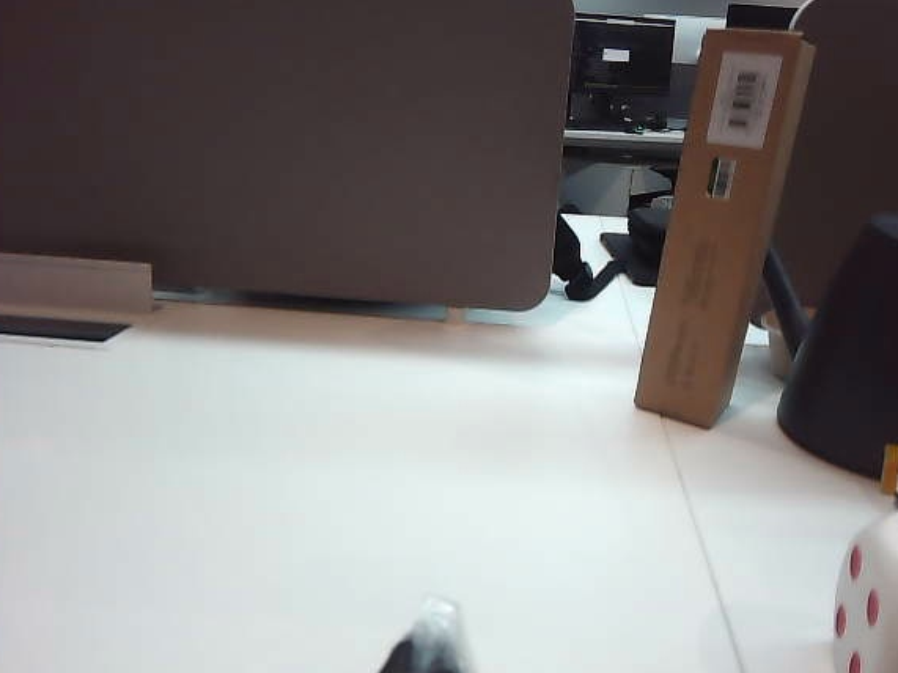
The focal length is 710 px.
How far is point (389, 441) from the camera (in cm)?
52.5
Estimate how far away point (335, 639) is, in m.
0.342
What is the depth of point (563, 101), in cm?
66.9
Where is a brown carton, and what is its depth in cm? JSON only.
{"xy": [717, 233], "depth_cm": 52.9}
